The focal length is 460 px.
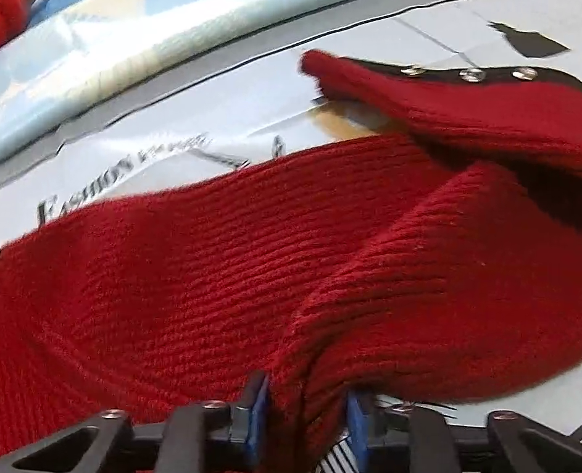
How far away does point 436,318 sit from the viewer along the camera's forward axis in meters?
0.136

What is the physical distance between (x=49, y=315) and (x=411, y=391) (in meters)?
0.160

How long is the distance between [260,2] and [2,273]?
0.320 metres

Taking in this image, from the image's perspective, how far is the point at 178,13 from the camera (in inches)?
16.41

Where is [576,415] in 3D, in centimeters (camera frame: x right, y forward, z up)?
(10.8, 14.1, -6.6)

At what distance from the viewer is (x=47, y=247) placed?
0.205 meters

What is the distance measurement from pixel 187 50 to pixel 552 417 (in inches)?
14.21

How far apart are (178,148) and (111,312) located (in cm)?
13.0

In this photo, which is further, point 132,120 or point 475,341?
point 132,120

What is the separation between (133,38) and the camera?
1.303 feet

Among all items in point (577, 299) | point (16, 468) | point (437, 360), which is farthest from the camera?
point (577, 299)

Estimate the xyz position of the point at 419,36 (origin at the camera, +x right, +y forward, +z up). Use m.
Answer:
(0.099, 0.330, 0.159)

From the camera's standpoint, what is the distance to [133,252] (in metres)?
0.194

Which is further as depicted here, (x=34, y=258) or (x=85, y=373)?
(x=34, y=258)

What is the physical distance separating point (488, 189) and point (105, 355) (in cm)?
16.7

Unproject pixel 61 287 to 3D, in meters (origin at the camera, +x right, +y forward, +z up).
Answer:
(-0.107, 0.196, -0.022)

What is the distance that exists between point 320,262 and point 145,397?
83 mm

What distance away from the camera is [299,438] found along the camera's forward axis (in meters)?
0.126

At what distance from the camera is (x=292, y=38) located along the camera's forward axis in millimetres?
352

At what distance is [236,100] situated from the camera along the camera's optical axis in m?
0.304

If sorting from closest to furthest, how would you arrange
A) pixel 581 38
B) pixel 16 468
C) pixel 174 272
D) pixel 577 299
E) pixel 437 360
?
pixel 16 468, pixel 437 360, pixel 577 299, pixel 174 272, pixel 581 38

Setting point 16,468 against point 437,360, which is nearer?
point 16,468

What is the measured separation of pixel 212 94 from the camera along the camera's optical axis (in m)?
0.315
